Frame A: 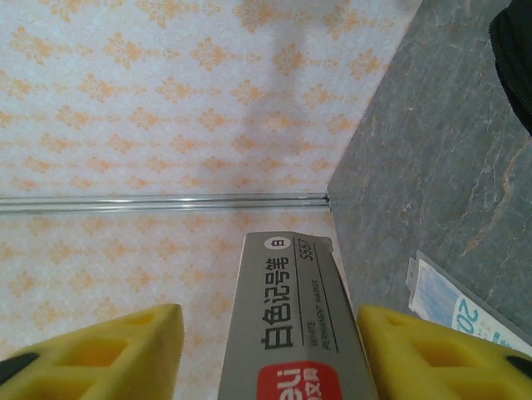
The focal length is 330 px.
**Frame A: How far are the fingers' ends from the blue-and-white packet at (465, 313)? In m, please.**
approximately 0.349 metres

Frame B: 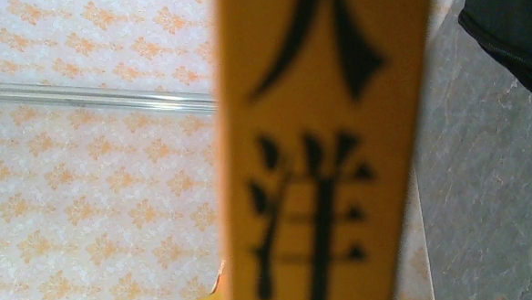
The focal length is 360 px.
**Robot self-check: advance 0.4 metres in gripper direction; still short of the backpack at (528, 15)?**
no

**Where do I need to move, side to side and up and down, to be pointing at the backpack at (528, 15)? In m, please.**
0.153 metres to the right, 0.055 metres up

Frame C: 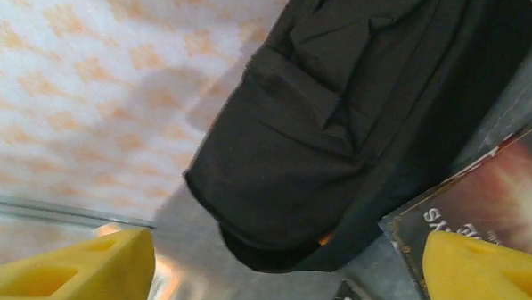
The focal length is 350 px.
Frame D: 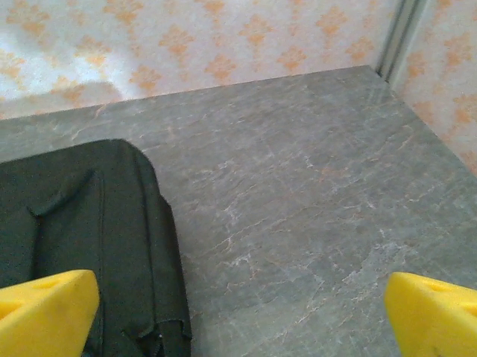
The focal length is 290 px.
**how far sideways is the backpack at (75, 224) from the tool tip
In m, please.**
0.161 metres to the left

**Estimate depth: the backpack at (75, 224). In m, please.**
approximately 0.279 metres

